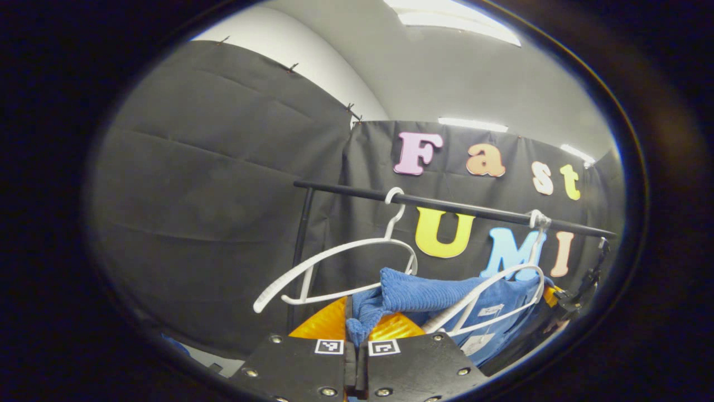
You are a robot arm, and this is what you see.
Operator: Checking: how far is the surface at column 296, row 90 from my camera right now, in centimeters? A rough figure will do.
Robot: Its depth is about 85 centimeters.
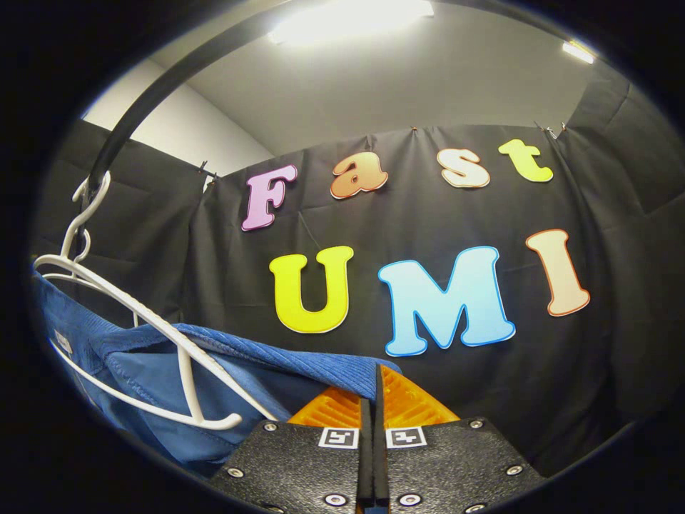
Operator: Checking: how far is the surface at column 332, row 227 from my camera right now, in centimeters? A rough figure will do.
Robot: Its depth is about 78 centimeters.
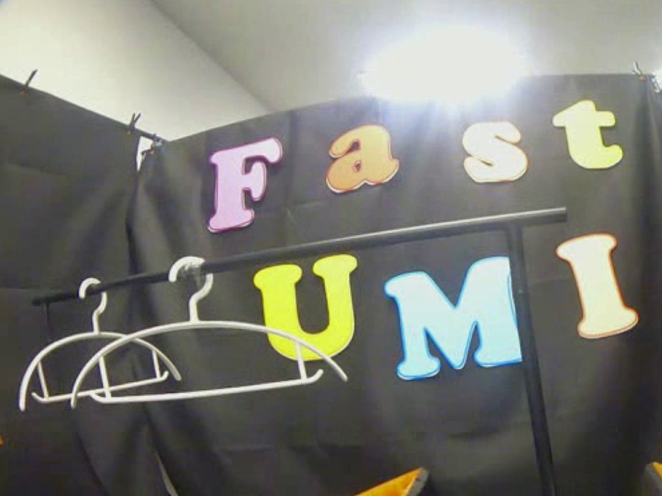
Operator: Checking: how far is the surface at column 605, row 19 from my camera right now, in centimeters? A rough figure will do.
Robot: Its depth is about 209 centimeters.
